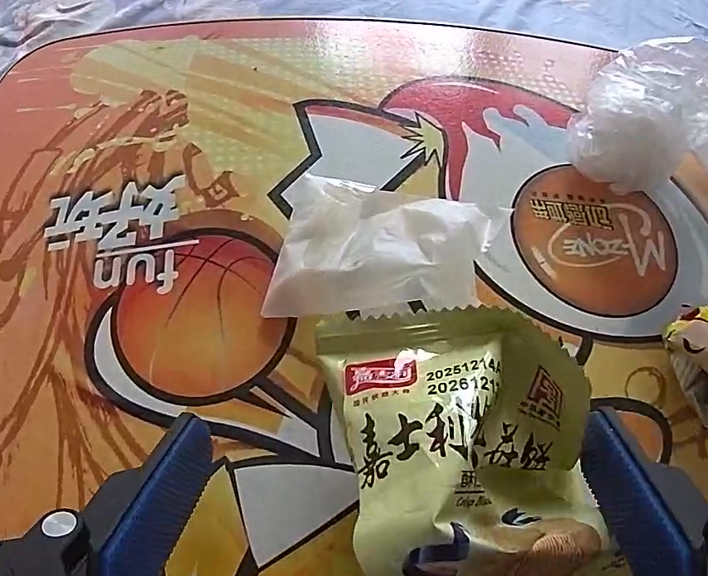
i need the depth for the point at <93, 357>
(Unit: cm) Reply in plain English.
The camera sees the point at <93, 357> at a depth of 14.1cm.
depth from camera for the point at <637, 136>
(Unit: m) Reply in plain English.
In this image, the depth of the point at <637, 136> is roughly 0.141m.
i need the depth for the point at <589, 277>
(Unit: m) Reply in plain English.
Seen from the camera, the point at <589, 277> lies at a depth of 0.150m.
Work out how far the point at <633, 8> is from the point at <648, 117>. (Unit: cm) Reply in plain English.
Measured point to point, the point at <633, 8> and the point at <648, 117> are 70.1cm apart.
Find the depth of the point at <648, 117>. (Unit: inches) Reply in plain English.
The range from the camera to the point at <648, 117> is 5.4in.
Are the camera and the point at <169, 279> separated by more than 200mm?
no
